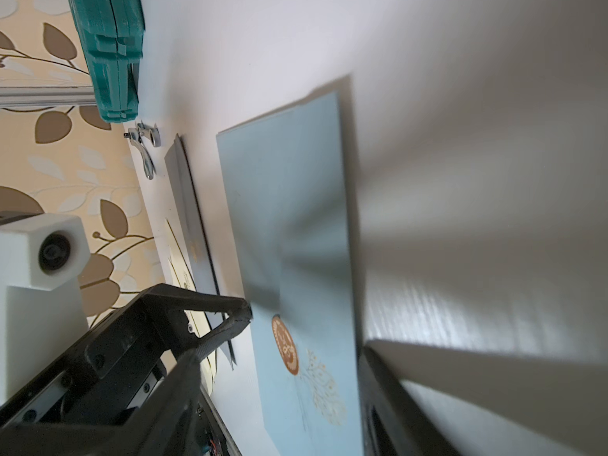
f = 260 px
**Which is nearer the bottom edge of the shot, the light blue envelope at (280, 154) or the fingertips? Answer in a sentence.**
The fingertips are nearer the bottom of the shot than the light blue envelope at (280, 154).

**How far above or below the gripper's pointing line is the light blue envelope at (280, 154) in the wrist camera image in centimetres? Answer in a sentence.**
In the gripper's own frame, the light blue envelope at (280, 154)'s up/down displacement from the approach line is 6.2 centimeters up.

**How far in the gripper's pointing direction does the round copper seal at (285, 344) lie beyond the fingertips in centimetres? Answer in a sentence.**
The axial distance from the jaws to the round copper seal at (285, 344) is 4.1 centimeters.

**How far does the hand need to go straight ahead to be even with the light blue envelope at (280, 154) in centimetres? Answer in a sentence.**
Along the tool axis, the light blue envelope at (280, 154) sits beyond the tool tip by 4.3 centimeters.

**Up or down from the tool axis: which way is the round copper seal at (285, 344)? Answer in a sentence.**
In the end effector's frame, the vertical direction toward the round copper seal at (285, 344) is down.

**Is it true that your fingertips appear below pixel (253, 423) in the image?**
No.

